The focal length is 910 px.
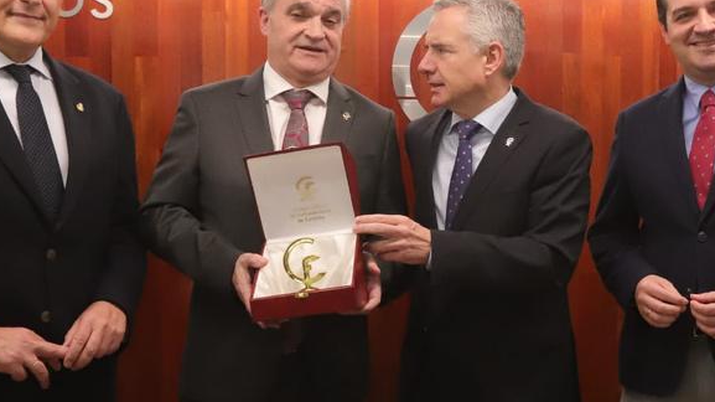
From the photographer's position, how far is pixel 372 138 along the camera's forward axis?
2.53 meters

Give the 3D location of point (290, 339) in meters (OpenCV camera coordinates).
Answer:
(-0.17, 0.36, 2.40)

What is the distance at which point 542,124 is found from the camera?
2.44m

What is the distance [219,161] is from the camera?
2.46 meters

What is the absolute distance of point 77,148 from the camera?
2.22m

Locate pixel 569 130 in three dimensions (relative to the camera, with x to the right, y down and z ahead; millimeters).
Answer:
(578, -191, 2447)

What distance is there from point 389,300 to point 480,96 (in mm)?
614

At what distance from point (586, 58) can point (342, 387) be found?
1.85 meters

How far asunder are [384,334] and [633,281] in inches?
53.6

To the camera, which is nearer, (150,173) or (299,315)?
(299,315)

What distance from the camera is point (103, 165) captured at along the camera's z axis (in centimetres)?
227

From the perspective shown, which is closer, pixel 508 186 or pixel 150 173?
pixel 508 186

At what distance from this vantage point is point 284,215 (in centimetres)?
223

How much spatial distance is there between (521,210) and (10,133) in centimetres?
124

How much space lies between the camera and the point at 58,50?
347 cm

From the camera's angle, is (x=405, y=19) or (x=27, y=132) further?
(x=405, y=19)

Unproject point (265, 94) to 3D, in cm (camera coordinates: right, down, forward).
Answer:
(-25, -29, 256)

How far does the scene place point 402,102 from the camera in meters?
3.52

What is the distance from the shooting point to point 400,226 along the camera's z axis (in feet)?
7.25

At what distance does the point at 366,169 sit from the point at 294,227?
1.11ft

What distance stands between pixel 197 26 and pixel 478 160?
1483 millimetres
